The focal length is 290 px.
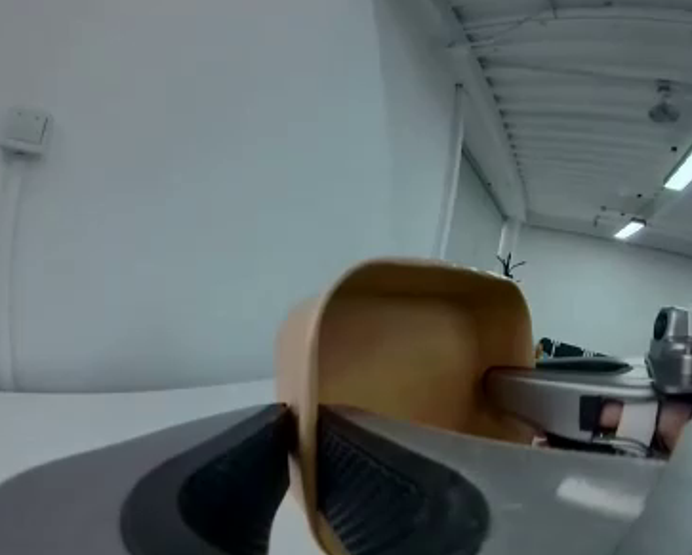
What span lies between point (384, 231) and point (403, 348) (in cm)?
112.6

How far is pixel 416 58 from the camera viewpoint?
3.988 feet

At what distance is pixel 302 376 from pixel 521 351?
6.01 inches

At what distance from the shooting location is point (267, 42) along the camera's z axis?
2.001 feet

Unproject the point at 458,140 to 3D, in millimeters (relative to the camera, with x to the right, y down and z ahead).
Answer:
(748, -869, 1731)

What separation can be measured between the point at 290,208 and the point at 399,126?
0.726 metres

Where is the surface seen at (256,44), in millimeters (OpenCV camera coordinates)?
(-209, -603, 586)

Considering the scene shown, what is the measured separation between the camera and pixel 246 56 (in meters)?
0.576

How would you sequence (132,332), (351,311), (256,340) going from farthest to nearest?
(256,340)
(132,332)
(351,311)

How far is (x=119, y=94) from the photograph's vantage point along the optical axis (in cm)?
38.6

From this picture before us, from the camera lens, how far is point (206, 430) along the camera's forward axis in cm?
7.6

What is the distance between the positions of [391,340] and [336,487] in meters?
0.083

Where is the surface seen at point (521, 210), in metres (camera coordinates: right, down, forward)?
(2.678, -0.969, 4.095)

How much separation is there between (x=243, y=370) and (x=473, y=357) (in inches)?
29.82

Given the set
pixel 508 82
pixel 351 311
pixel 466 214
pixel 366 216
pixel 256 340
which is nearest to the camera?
pixel 351 311

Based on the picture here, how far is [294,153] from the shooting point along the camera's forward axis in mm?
773

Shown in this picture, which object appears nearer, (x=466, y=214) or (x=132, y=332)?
(x=132, y=332)

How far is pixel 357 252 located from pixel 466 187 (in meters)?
1.964

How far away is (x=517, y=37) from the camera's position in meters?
1.326

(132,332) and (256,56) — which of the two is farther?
(256,56)

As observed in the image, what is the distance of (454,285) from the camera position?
166mm

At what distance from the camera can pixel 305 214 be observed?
2.827 feet

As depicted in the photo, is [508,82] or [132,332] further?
[508,82]
